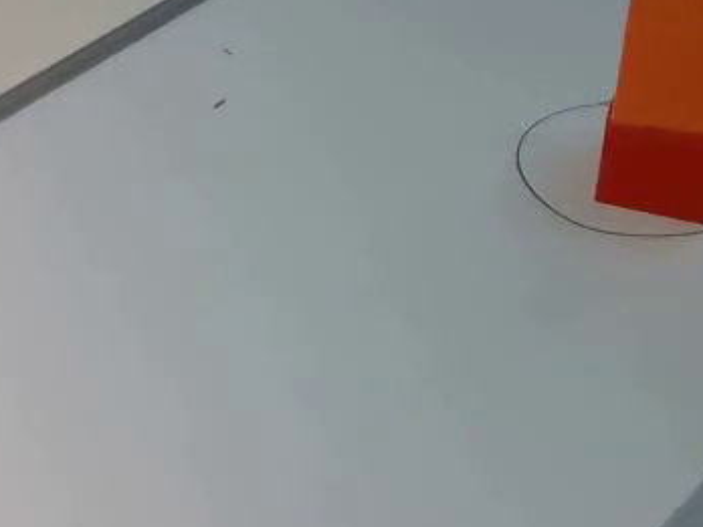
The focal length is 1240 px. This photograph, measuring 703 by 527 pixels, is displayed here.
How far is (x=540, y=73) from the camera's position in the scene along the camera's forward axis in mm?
598

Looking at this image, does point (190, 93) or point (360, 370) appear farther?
point (190, 93)

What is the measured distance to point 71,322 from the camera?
0.52 m

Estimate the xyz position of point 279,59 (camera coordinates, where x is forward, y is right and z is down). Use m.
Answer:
(0.625, -0.035, -0.102)

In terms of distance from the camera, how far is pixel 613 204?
53.0 cm

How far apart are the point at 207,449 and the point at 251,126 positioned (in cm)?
18.4

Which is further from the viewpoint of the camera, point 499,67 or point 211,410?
point 499,67

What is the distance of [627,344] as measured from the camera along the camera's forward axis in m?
0.48

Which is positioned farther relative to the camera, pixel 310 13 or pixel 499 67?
pixel 310 13

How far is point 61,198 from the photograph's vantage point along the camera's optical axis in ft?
1.87

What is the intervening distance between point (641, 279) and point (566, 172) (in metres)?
0.07

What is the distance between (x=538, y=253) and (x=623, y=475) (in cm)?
11.2

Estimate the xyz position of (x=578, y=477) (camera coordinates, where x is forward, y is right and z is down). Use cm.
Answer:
(44.3, 8.2, 7.8)

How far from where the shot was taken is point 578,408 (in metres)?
0.46

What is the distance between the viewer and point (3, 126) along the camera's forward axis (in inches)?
24.05

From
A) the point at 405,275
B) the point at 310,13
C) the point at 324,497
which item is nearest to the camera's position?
the point at 324,497

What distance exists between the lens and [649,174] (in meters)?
0.51

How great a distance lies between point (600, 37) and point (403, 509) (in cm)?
28.6

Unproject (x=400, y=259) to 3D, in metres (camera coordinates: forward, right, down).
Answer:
(0.523, 0.021, -0.002)

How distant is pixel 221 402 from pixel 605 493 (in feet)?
0.49

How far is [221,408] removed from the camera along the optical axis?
47.9 centimetres

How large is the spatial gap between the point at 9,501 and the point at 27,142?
20.3 centimetres

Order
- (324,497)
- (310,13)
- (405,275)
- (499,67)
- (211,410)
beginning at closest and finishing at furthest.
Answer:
1. (324,497)
2. (211,410)
3. (405,275)
4. (499,67)
5. (310,13)
